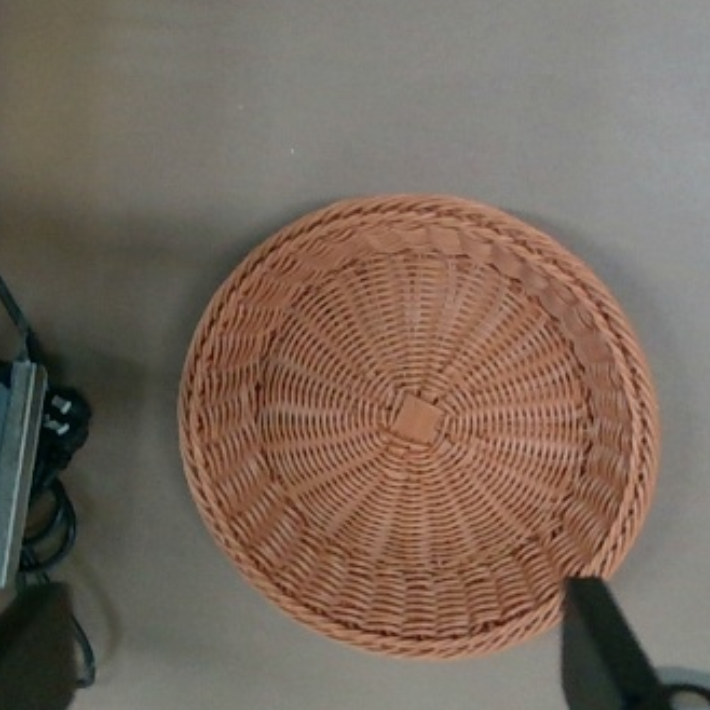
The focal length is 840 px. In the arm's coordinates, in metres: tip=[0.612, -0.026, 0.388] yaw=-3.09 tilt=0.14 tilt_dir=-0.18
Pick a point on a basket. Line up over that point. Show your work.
Basket: pixel (415, 421)
Going straight down, the gripper lands at: (485, 312)
Offset right in the picture ~ -0.046 m
Offset up in the picture ~ -0.073 m
Picture right, in the arm's axes = (cos(yaw), sin(yaw)) = (cos(-3.09), sin(-3.09)) = (-0.999, -0.052)
Picture up, in the arm's axes = (-sin(yaw), cos(yaw)) = (0.052, -0.999)
Move = offset right * picture right + offset up * picture up = -0.046 * (-0.999, -0.052) + (-0.073) * (0.052, -0.999) = (0.042, 0.075) m
Goal = tip + move = (0.612, -0.026) + (0.042, 0.075) = (0.654, 0.049) m
Distance to move = sqrt(0.042**2 + 0.075**2) = 0.086 m
Lined up before the move (within 0.02 m)? 0.086 >= 0.02, so no
